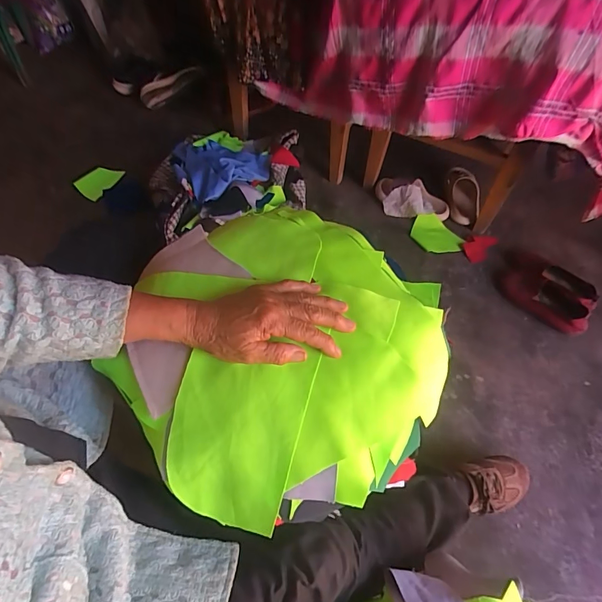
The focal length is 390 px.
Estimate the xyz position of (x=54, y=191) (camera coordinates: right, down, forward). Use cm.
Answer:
(-75.6, -33.6, 119.9)

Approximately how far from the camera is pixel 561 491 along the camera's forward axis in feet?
2.547

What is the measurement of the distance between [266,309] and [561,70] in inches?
25.39

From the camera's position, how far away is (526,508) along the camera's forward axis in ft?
2.498

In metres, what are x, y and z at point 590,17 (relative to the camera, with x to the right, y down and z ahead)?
(0.442, -0.432, 0.596)

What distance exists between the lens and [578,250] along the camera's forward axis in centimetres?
104.7

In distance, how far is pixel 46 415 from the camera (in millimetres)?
407

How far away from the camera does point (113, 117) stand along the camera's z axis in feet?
4.981

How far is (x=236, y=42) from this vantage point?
100.9 cm

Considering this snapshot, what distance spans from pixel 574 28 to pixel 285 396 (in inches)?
27.63

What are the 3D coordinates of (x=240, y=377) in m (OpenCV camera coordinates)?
(-0.060, 0.076, 0.387)

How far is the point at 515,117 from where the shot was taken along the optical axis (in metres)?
0.701

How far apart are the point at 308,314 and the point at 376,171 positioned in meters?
0.852

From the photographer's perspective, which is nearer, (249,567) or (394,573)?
(249,567)

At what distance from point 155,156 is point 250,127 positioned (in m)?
0.382

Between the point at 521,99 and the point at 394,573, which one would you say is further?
the point at 521,99

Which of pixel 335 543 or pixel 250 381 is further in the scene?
pixel 335 543

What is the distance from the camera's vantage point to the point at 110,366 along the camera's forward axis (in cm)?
42.5

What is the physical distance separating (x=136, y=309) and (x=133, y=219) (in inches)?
35.44

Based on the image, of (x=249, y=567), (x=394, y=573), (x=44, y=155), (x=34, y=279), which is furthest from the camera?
(x=44, y=155)

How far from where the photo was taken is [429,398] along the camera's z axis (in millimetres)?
411

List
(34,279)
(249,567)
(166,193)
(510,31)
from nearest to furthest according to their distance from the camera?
(34,279)
(249,567)
(510,31)
(166,193)

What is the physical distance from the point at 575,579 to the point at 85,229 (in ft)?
4.704
